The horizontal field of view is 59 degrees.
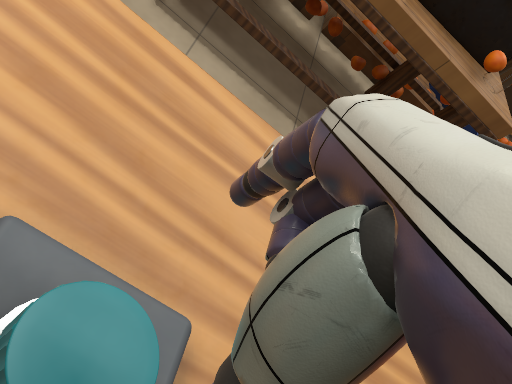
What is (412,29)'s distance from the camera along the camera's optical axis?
1664mm

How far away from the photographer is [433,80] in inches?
70.25

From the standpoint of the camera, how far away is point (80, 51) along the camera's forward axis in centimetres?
47.2

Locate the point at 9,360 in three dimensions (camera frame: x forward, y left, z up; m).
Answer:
(0.222, 0.121, -0.083)

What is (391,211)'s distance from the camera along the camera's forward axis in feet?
0.277

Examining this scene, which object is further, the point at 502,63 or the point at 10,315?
the point at 502,63

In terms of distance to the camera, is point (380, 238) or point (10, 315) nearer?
point (380, 238)

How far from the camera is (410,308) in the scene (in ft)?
0.231

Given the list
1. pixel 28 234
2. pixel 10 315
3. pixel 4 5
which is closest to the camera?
pixel 10 315

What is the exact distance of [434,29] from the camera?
176.7 centimetres

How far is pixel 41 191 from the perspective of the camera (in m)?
0.377

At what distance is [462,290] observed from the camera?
61mm

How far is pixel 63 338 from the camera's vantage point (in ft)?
0.793

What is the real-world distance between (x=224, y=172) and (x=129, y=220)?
145 millimetres

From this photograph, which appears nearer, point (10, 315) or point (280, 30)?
point (10, 315)

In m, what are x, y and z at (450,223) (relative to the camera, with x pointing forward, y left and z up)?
(0.068, -0.029, -0.005)

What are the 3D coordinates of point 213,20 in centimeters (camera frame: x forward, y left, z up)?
(213.4, 20.1, 81.1)

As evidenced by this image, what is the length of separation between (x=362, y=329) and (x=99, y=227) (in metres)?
0.352

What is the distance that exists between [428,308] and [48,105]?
0.426m

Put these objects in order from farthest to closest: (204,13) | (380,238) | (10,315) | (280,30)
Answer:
(280,30) → (204,13) → (10,315) → (380,238)

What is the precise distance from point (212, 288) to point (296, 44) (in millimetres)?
2331

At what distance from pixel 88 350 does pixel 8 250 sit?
0.106m

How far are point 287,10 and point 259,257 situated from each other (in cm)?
247.6
